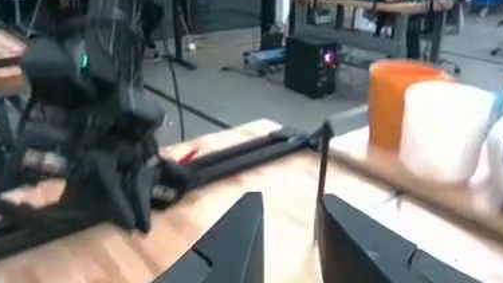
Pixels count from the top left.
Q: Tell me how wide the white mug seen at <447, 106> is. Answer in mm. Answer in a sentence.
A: It's about 78 mm across.
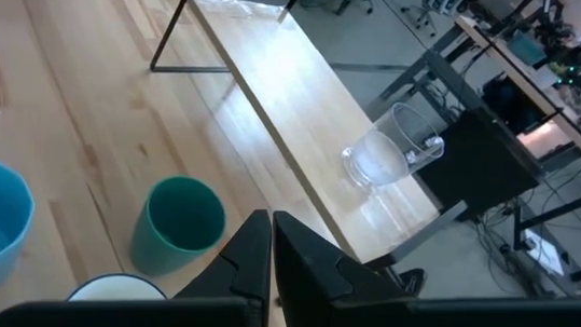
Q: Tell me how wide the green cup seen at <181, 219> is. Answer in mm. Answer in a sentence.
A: It's about 74 mm across.
